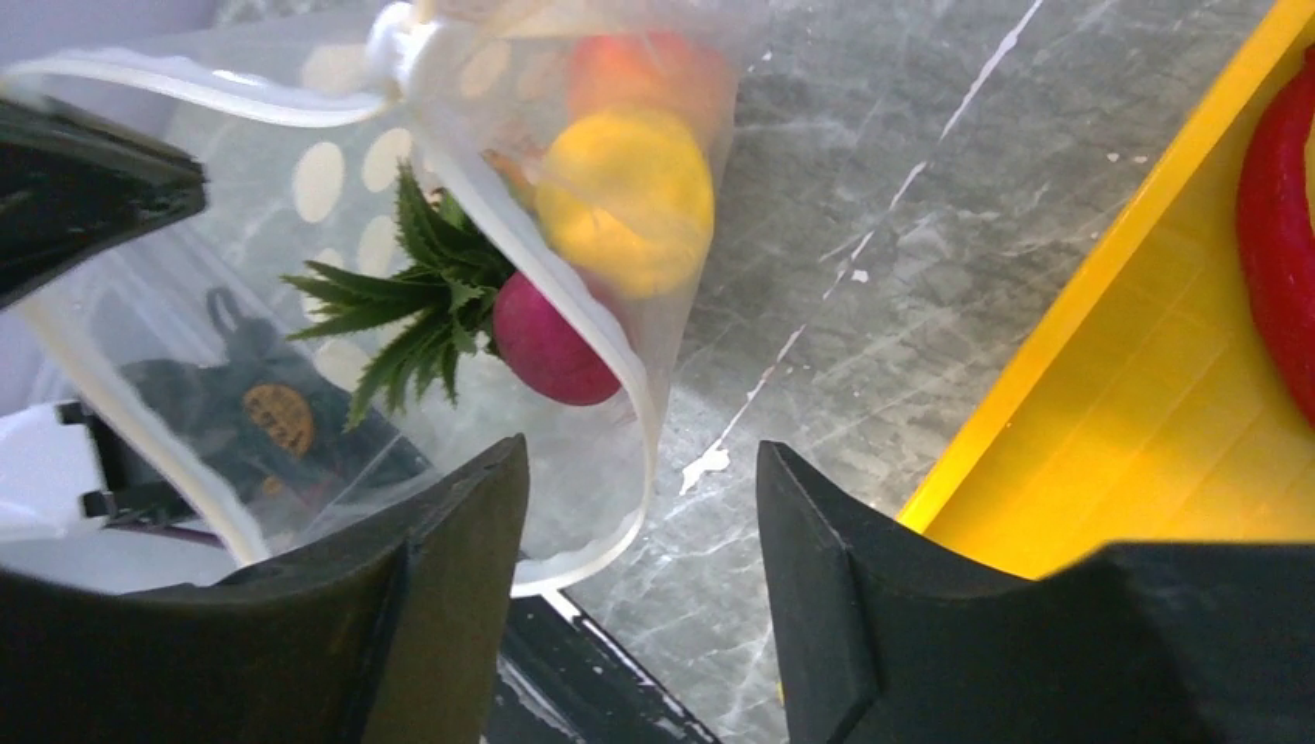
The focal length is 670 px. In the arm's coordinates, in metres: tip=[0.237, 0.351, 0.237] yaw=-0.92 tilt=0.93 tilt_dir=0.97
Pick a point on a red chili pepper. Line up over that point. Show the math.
Red chili pepper: at (1280, 217)
Where the gripper would land: (824, 401)
Gap right in the image: about 0.180 m
Gap up in the image: about 0.075 m
Image right, in the arm's axes = (cos(yaw), sin(yaw)) = (cos(-0.92), sin(-0.92)) = (0.606, -0.796)
Image up, in the arm's axes = (-sin(yaw), cos(yaw)) = (0.796, 0.606)
Move = gap right * image right + gap up * image up = 0.180 * (0.606, -0.796) + 0.075 * (0.796, 0.606) = (0.169, -0.098) m
New position = tip + move = (0.237, 0.351) + (0.169, -0.098) = (0.406, 0.253) m
Distance to move = sqrt(0.169^2 + (-0.098)^2) = 0.195 m
Lined up to begin with (within 0.02 m)? 0.195 >= 0.02, so no
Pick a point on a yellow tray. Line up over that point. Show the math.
Yellow tray: at (1149, 420)
Where the gripper would land: (824, 401)
Gap right in the image: about 0.145 m
Gap up in the image: about -0.006 m
Image right, in the arm's axes = (cos(yaw), sin(yaw)) = (cos(-0.92), sin(-0.92)) = (0.606, -0.796)
Image up, in the arm's axes = (-sin(yaw), cos(yaw)) = (0.796, 0.606)
Move = gap right * image right + gap up * image up = 0.145 * (0.606, -0.796) + (-0.006) * (0.796, 0.606) = (0.083, -0.119) m
New position = tip + move = (0.237, 0.351) + (0.083, -0.119) = (0.320, 0.232) m
Distance to move = sqrt(0.083^2 + (-0.119)^2) = 0.145 m
Lined up to begin with (within 0.02 m)? 0.145 >= 0.02, so no
